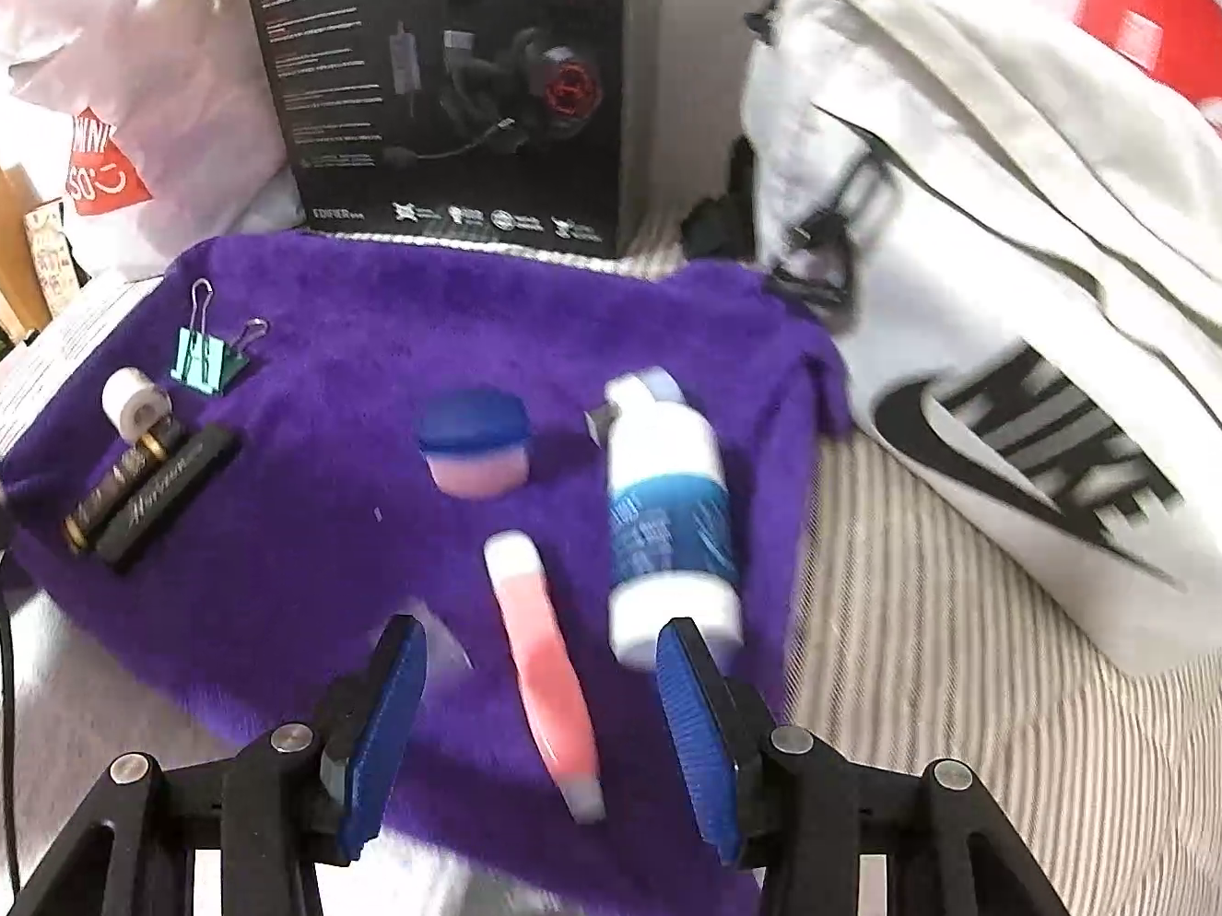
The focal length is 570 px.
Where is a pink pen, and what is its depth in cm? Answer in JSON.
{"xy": [553, 700], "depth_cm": 14.8}
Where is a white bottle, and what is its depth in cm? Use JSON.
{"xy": [665, 471], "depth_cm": 16.2}
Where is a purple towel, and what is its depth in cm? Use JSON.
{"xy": [265, 592], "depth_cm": 18.2}
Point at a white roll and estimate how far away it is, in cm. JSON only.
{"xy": [133, 401], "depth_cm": 20.7}
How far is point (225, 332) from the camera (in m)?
0.269
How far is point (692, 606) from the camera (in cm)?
13.9
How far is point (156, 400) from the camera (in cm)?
21.8
